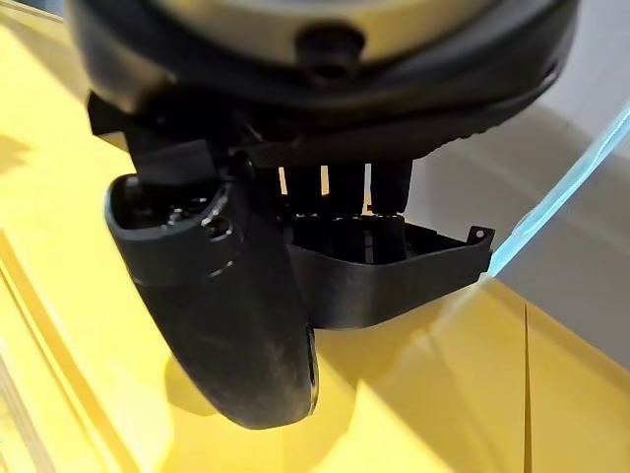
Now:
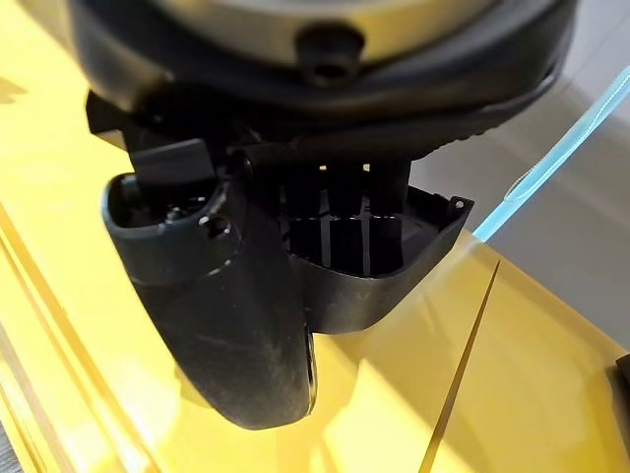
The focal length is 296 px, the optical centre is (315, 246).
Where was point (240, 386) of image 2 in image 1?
on the gripper
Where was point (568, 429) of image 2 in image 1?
out of view
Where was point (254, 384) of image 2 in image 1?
on the gripper
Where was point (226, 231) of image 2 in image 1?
on the gripper
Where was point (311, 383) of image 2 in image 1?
on the gripper
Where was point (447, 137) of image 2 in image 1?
on the gripper
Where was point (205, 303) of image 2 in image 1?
on the gripper
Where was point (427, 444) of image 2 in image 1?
out of view
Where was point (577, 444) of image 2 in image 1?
out of view
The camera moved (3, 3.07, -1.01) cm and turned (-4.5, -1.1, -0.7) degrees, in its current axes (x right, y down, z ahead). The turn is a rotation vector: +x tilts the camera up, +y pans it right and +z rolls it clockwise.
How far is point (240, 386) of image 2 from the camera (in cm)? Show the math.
In image 1: it moves with the camera, so can't triangulate
Depth ≈ 6.8 cm
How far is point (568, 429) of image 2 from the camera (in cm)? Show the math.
In image 1: out of view, so can't triangulate
Depth ≈ 20.9 cm
